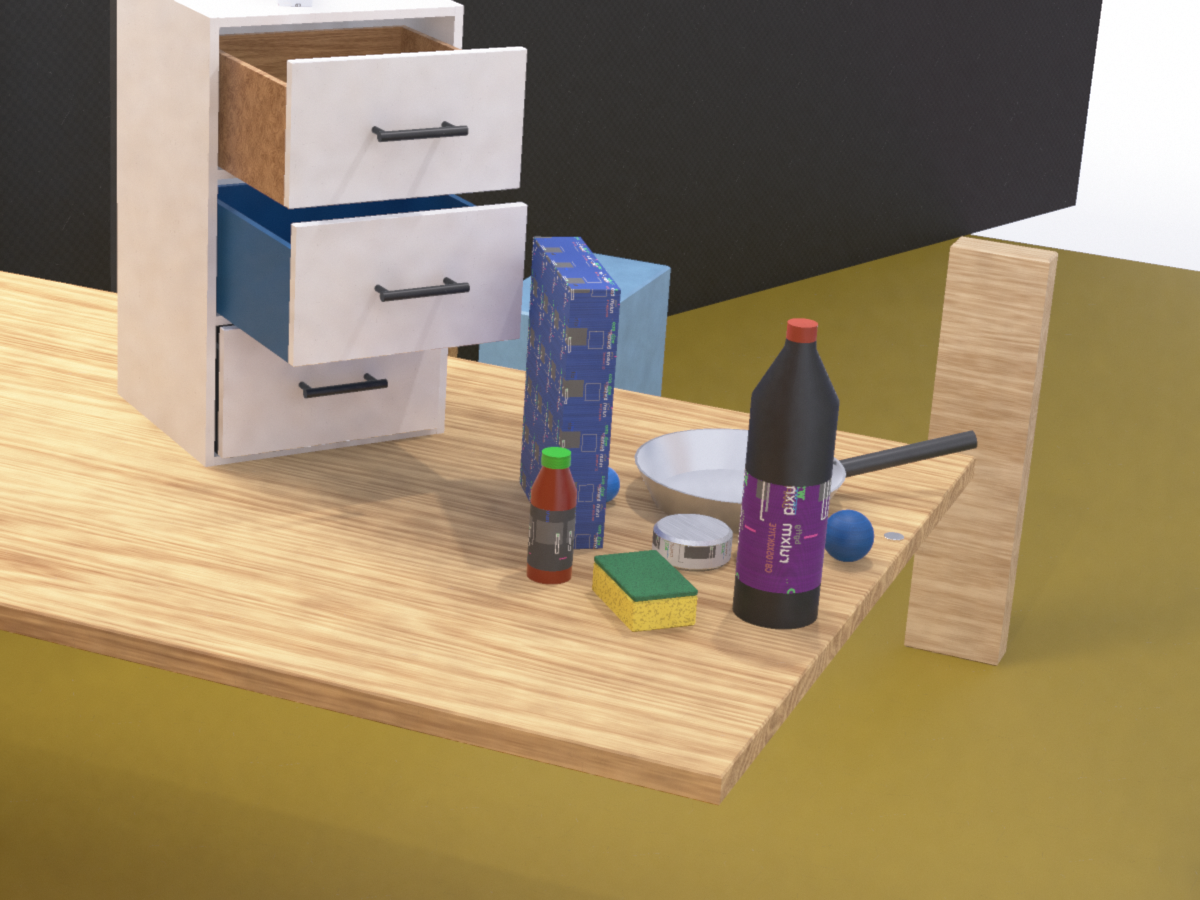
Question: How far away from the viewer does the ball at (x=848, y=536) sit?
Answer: 2.71 metres

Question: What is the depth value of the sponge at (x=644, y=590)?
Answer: 2.54 metres

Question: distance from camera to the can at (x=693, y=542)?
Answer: 2.68 metres

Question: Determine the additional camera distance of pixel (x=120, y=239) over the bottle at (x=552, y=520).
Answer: 0.41 metres

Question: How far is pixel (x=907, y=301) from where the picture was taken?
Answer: 6.58 metres

